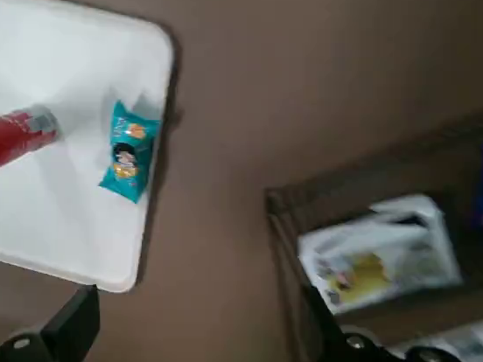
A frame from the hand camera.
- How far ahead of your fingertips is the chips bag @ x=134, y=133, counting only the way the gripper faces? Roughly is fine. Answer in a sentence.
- The approach-axis offset between the TCP and the chips bag @ x=134, y=133 is 21 cm.
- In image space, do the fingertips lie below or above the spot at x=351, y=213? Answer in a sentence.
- In the picture, the fingertips are below the spot at x=351, y=213.
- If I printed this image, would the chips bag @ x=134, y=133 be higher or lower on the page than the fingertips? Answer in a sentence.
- In the image, the chips bag @ x=134, y=133 appears higher than the fingertips.
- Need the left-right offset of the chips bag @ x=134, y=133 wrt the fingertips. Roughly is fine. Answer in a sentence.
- Compared with the fingertips, the chips bag @ x=134, y=133 sits off to the side by 8 cm to the left.
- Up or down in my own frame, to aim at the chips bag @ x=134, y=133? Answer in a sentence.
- As shown by the wrist cam, the gripper reaches the chips bag @ x=134, y=133 in aim by moving up.
